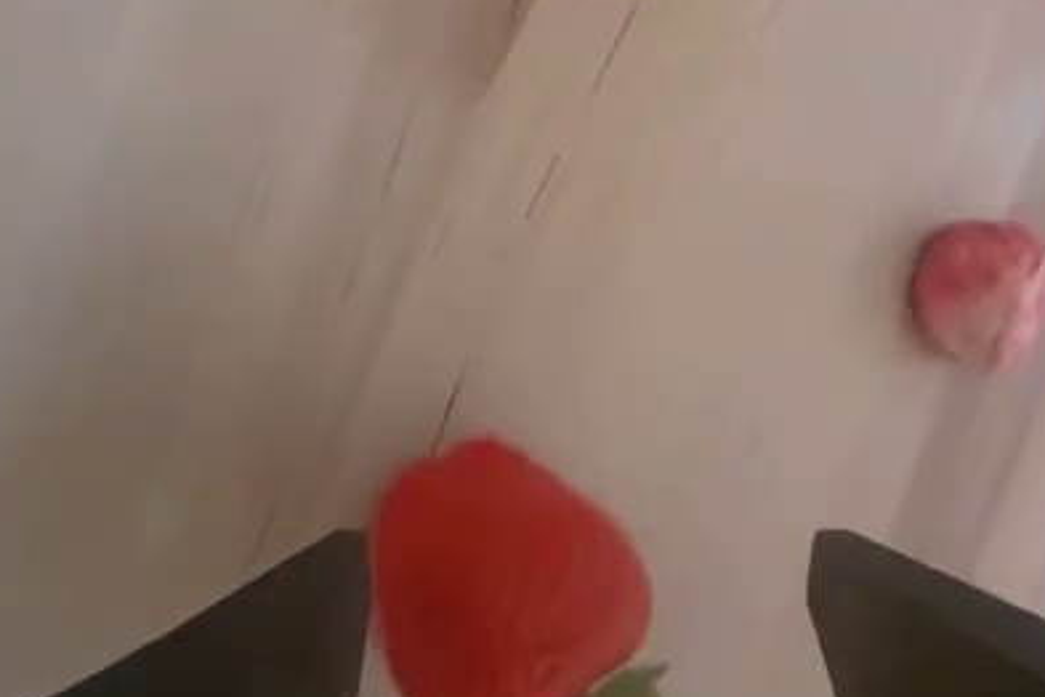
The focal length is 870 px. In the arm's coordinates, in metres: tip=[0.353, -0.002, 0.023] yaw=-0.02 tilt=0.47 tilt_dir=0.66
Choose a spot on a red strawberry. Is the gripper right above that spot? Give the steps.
Red strawberry: pixel (506, 594)
Where the gripper would land: (591, 551)
Gap right in the picture ≈ -0.012 m
Gap up in the picture ≈ -0.004 m
Picture right, in the arm's axes = (cos(yaw), sin(yaw)) = (cos(-0.02), sin(-0.02)) = (1.000, -0.020)
Picture up, in the arm's axes = (-sin(yaw), cos(yaw)) = (0.020, 1.000)
Move = gap right × picture right + gap up × picture up = -0.012 × (1.000, -0.020) + (-0.004) × (0.020, 1.000) = (-0.012, -0.004) m
Goal = tip + move = (0.353, -0.002) + (-0.012, -0.004) = (0.341, -0.006) m
Length of the move = √((-0.012)² + (-0.004)²) = 0.013 m
Lined up (within 0.02 m)? 0.013 < 0.02, so yes
